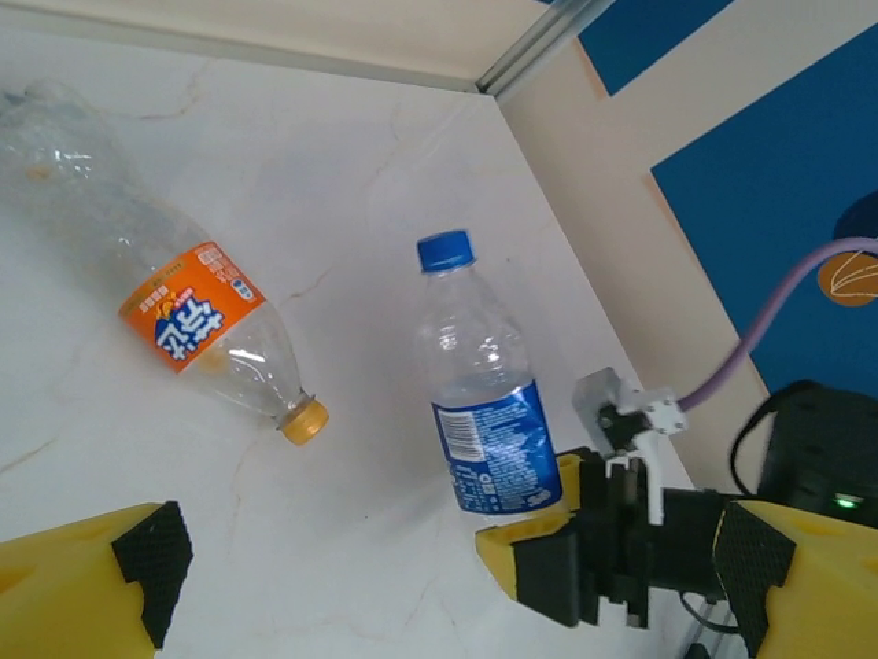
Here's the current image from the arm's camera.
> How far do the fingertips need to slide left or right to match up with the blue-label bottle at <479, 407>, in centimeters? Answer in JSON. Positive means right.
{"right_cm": 1.9}
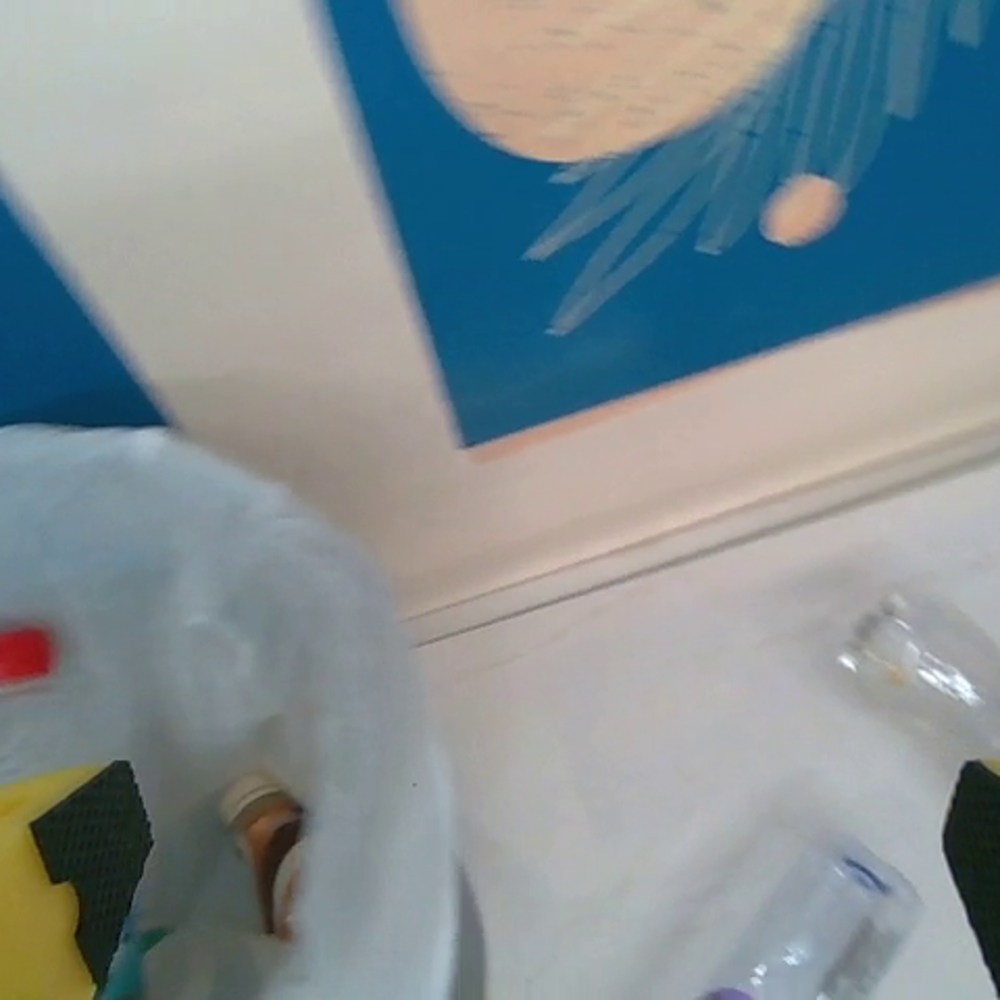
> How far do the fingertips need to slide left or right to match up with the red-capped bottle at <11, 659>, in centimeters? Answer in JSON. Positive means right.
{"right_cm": -19.9}
